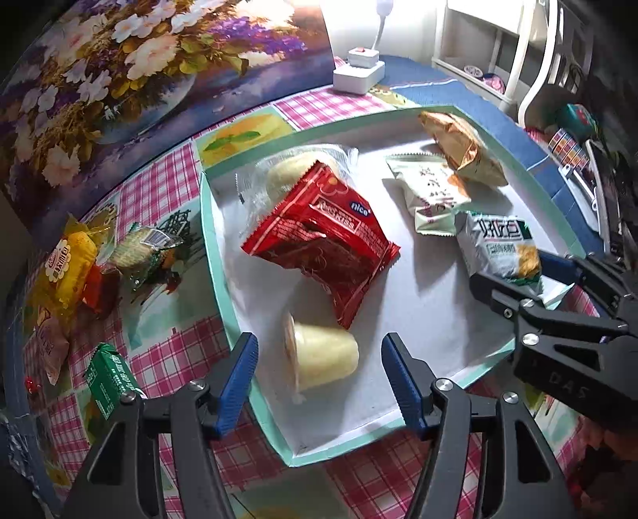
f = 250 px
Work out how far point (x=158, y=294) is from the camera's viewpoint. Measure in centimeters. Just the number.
18.1

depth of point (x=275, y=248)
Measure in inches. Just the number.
5.0

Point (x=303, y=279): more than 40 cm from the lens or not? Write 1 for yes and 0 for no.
0

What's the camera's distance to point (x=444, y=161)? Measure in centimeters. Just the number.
19.2

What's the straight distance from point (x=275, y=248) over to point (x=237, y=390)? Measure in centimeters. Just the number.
7.3

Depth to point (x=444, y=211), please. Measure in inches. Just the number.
6.3

